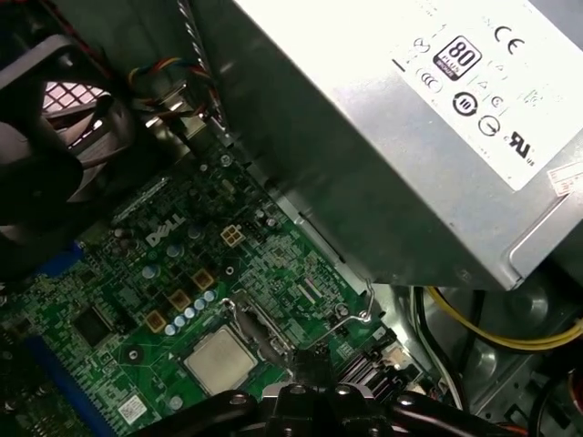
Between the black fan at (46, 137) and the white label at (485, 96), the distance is 139 millimeters.
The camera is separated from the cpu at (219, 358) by 210 millimeters.
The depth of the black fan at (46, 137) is 124 millimeters.
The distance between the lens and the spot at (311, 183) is 165 millimeters.
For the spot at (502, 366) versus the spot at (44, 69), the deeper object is the spot at (502, 366).
